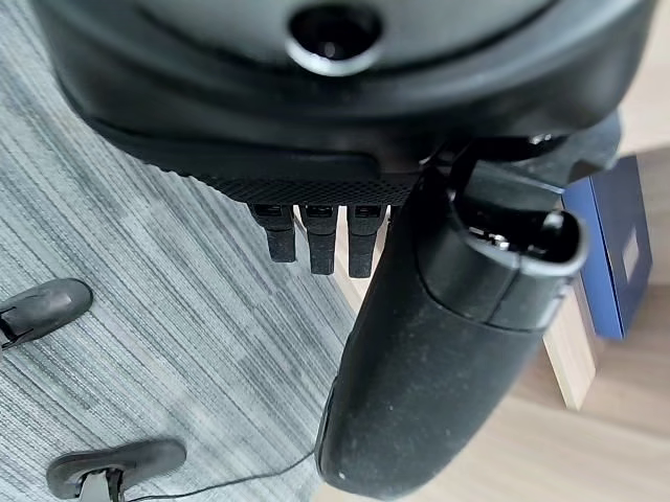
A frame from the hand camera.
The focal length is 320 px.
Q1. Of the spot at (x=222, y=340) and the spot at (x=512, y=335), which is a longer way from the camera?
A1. The spot at (x=222, y=340), I'd say.

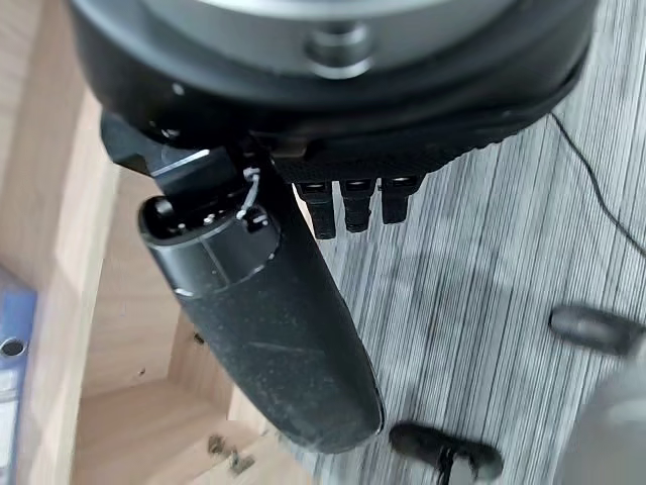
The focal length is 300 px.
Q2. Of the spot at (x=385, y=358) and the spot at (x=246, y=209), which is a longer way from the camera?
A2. The spot at (x=385, y=358), I'd say.

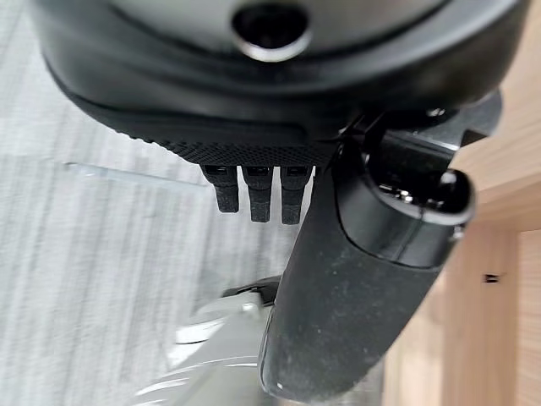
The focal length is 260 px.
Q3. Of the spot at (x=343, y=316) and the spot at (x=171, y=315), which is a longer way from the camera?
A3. The spot at (x=171, y=315), I'd say.

